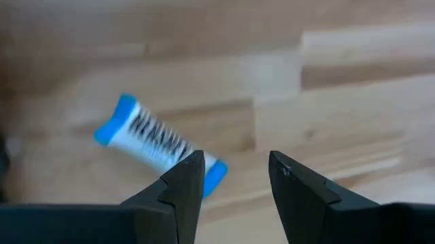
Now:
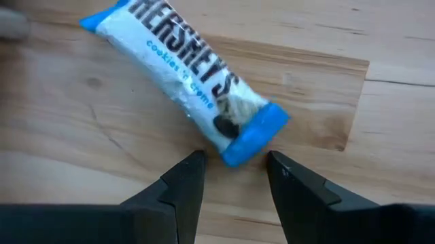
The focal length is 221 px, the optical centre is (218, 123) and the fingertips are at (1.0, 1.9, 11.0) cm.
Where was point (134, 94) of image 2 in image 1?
[118, 165]
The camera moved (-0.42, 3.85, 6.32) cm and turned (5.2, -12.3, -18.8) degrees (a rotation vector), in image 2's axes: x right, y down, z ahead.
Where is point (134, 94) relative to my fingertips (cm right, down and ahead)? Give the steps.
Same point in image 1: (118, 165)
Lens distortion: small
With the camera's turn undone = (118, 165) rotated by (-5.2, 12.3, 18.8) degrees = (159, 157)
Disparity in y = 157 − 94 = 63 px
Pixels from centre = 157 − 123 = 34 px
Depth = (focal length × move down − pixels from centre × move ahead) ÷ disparity = (221 × 3.85 − 34 × 6.32) ÷ 63 = (850.85 − 214.88) ÷ 63 = 635.97 ÷ 63 = 10.1 cm
Right of the camera = (x − centre x) × depth ÷ focal length = (134 − 218) × 10.1 ÷ 221 = -3.8 cm
Down from the camera = (y − centre y) × depth ÷ focal length = (94 − 123) × 10.1 ÷ 221 = -1.3 cm
From the fingertips = (right, down, depth) − fingertips = (-3.8, -1.3, 10.1) − (1.0, 1.9, 11.0) = (-4.8, -3.2, -0.9) cm
Is that point where the fingertips would close? no
